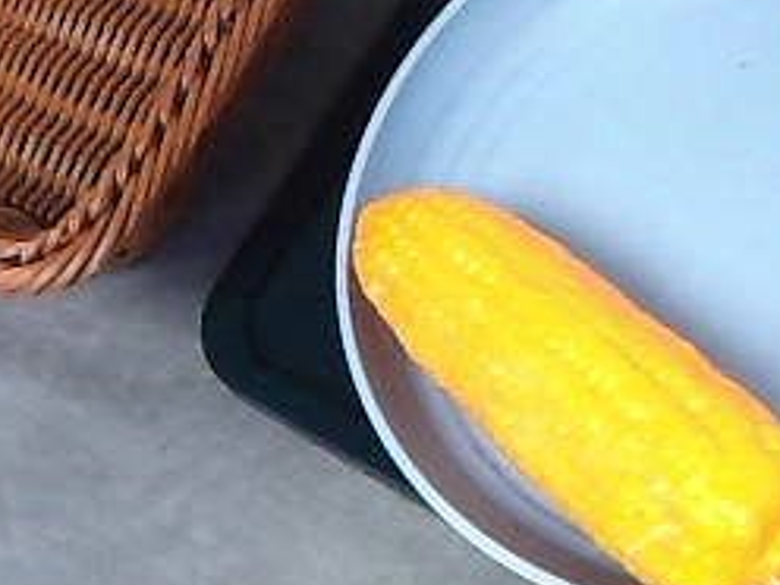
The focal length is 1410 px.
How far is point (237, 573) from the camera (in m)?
0.374
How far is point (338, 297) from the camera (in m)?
0.354
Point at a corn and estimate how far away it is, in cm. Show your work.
Location: (611, 413)
Opposite edges: (519, 468), (650, 315)
Apparent size = sqrt((650 - 519)**2 + (468 - 315)**2) = 201 px
True size ~ 4.5 cm
Depth = focal length * true size / apparent size = 1410 * 4.5 / 201 = 31.6 cm
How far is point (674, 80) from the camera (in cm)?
36.6
